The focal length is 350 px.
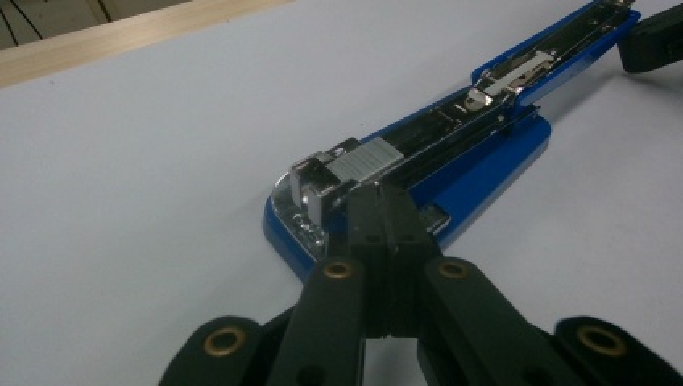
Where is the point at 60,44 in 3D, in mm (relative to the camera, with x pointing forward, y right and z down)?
(258, -210, -111)

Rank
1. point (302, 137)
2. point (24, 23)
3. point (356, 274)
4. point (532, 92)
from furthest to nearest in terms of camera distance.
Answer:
1. point (24, 23)
2. point (302, 137)
3. point (532, 92)
4. point (356, 274)

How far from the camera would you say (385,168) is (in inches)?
3.76

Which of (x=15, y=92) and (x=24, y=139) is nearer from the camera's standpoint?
(x=24, y=139)

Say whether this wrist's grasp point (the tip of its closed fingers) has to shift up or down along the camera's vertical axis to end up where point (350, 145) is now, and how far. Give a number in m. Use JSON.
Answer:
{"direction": "up", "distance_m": 0.021}

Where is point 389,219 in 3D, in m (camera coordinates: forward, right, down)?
(0.082, 0.011, 0.006)

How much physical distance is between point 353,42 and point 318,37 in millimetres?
24

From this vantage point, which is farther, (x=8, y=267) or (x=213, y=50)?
(x=213, y=50)

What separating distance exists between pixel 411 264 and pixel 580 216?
0.106 m

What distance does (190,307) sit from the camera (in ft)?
0.374

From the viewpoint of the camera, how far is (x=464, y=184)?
136mm

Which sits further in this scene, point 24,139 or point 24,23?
point 24,23

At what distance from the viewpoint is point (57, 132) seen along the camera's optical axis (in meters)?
0.166

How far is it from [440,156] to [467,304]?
75mm

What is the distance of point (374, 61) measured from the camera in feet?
0.693

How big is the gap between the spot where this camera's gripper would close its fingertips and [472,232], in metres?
0.047

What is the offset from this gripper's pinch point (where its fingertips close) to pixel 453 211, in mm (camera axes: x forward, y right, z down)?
(15, 31, -1)

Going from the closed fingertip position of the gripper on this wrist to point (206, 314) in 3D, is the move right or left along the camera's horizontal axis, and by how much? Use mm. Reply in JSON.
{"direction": "left", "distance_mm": 53}

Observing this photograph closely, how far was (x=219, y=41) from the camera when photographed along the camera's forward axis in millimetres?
223

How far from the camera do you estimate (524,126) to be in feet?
0.512

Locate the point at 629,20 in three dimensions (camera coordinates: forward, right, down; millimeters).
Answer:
(175, 145, -88)

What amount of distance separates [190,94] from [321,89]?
0.070 meters

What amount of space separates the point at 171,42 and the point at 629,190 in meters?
0.261

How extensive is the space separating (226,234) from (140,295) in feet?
0.112

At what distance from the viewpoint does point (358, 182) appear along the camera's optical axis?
92 millimetres

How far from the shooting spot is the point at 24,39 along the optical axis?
3.095 ft

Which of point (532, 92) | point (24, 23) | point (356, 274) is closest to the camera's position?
point (356, 274)
